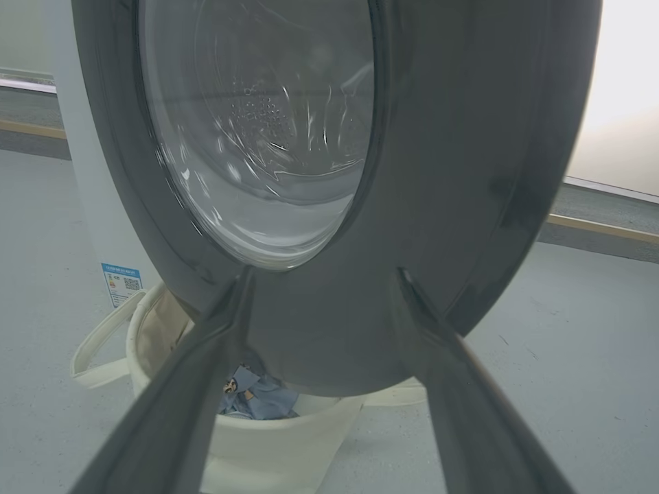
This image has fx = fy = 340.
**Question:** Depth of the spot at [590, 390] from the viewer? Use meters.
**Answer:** ~0.700 m

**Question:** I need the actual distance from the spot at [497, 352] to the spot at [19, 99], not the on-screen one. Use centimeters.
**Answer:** ~172.0 cm

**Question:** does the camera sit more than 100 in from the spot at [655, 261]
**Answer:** No

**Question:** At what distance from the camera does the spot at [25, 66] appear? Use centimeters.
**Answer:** ~116.5 cm

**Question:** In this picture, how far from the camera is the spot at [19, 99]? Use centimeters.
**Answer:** ~116.6 cm

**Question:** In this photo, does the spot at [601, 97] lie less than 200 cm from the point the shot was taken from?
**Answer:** Yes

